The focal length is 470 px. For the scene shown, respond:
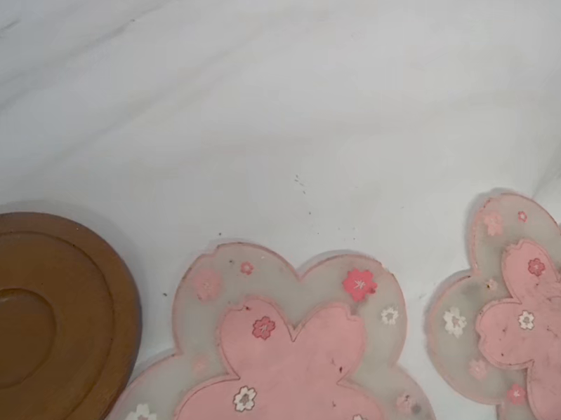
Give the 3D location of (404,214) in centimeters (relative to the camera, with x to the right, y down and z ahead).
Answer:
(7.5, 0.2, 27.4)

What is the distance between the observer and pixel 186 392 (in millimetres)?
241

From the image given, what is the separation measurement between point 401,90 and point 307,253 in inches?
4.84

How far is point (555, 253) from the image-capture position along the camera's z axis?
269 millimetres

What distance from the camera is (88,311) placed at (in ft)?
0.802

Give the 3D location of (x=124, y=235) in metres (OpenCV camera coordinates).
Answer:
(-0.076, 0.012, 0.265)

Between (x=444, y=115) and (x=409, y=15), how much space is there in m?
0.079

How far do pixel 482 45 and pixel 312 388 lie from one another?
0.248 m

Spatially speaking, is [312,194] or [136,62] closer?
[312,194]

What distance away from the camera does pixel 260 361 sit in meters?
0.246

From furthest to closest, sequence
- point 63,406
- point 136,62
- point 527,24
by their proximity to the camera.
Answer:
point 527,24 → point 136,62 → point 63,406

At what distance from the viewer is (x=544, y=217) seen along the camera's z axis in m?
0.276

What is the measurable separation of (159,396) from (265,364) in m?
0.049

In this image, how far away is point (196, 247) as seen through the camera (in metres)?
0.264

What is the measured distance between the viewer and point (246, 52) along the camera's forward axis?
1.006ft

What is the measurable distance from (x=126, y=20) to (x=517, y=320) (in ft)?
0.950

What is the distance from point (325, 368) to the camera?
245 mm

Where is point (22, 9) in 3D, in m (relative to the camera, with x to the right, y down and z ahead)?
(-0.147, -0.112, 0.309)

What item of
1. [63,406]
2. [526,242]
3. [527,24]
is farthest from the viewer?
[527,24]

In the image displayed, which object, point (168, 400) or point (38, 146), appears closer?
point (168, 400)

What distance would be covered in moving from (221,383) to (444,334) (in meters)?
0.118

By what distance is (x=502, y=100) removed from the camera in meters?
0.304

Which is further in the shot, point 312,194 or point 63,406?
point 312,194
